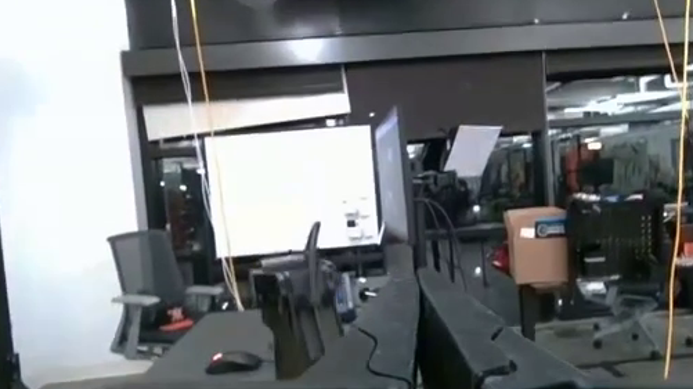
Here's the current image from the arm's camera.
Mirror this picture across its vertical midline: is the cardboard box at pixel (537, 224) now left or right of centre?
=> left
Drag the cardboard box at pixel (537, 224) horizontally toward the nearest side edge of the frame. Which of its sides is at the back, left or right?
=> left
